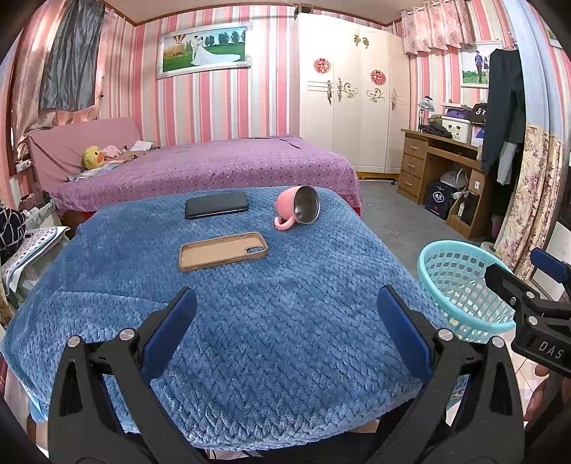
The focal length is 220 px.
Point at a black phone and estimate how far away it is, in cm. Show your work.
Position in the image: (216, 204)
Endpoints: (184, 209), (248, 199)
Span in pixels = sqrt((248 - 184)**2 + (209 - 199)**2) = 65 px
Actual span ~ 15.5 cm
Depth = focal length * actual span / span in pixels = 220 * 15.5 / 65 = 52.5 cm
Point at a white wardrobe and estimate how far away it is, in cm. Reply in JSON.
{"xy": [350, 107], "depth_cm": 227.8}
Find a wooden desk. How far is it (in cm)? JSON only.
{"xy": [439, 168], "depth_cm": 176.5}
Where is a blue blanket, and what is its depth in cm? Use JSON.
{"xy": [286, 339], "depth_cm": 21.7}
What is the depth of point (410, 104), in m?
2.343
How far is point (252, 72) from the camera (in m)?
2.417
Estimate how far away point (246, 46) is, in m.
2.198
